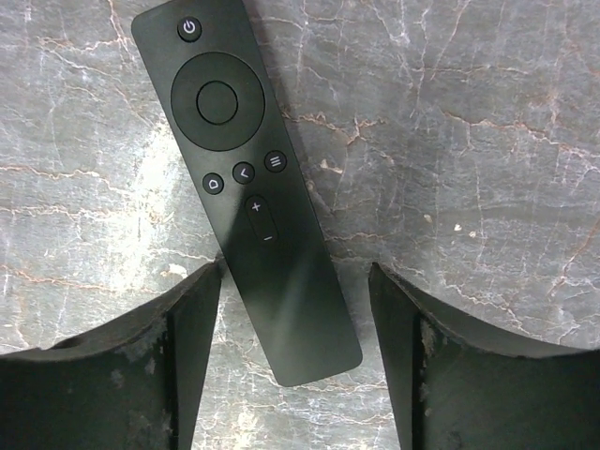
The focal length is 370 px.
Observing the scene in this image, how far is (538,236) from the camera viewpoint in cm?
15.1

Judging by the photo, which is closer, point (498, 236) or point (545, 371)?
point (545, 371)

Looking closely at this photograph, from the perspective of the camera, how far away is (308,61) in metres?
0.13

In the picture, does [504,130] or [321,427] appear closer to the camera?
[504,130]

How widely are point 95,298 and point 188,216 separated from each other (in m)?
0.06

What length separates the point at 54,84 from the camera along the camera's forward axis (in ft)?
0.44

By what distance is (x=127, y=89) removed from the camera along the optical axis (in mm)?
135

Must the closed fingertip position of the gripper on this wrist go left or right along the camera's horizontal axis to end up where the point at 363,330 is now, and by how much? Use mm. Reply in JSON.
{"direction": "right", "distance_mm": 31}

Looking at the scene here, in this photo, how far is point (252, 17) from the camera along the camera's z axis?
129 millimetres

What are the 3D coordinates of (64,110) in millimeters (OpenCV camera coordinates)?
(-88, -44, 137)

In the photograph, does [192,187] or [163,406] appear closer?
[163,406]

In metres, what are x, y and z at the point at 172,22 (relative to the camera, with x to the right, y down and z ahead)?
(-0.041, -0.066, 0.118)

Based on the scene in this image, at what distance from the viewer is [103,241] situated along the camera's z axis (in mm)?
150

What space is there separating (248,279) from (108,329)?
0.06 metres

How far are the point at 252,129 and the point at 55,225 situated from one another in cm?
9.2

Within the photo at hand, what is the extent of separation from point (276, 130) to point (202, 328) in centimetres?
7.2

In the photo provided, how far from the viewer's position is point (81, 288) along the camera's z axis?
0.509 feet

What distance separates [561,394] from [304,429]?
0.497 ft

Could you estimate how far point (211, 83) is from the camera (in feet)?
0.40

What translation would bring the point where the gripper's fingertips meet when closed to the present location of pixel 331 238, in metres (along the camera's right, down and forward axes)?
(0.016, -0.013, 0.001)

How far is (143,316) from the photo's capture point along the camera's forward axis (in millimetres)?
92

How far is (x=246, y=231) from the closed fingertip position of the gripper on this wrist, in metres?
0.03

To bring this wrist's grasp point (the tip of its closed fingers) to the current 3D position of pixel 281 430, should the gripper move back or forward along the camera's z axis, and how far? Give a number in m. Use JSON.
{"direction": "forward", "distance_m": 0.025}

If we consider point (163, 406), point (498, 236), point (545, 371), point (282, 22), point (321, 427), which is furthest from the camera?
point (321, 427)

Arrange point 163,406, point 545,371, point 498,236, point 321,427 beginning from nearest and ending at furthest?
1. point 545,371
2. point 163,406
3. point 498,236
4. point 321,427

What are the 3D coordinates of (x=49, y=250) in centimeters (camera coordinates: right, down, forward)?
(-10.4, 1.0, 15.1)

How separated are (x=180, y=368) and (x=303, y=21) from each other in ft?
0.40
